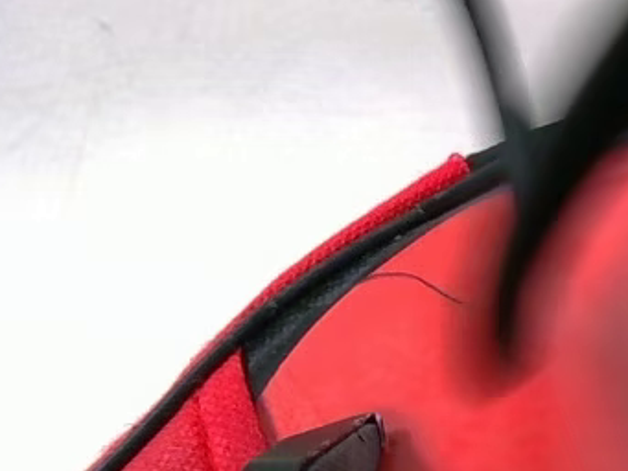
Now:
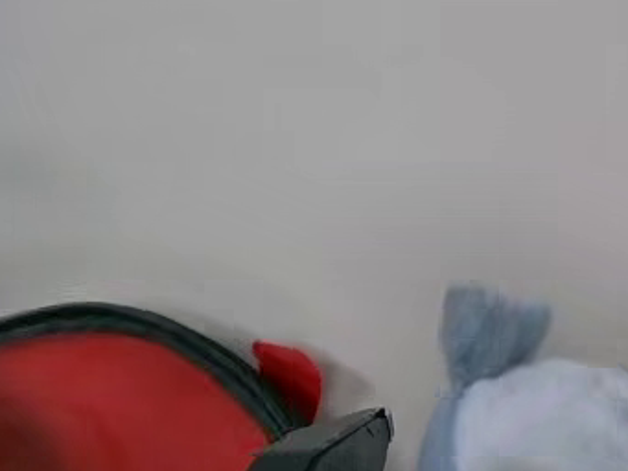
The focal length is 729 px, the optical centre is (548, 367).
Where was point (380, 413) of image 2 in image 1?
on the gripper
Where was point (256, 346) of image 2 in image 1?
out of view
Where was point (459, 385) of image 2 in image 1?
out of view
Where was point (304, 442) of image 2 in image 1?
on the gripper
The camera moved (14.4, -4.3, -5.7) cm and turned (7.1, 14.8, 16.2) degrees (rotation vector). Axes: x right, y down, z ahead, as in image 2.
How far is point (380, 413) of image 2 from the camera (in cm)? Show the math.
In image 1: it moves with the camera, so can't triangulate
Depth ≈ 10.7 cm
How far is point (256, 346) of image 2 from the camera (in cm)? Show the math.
In image 1: out of view, so can't triangulate
Depth ≈ 20.4 cm
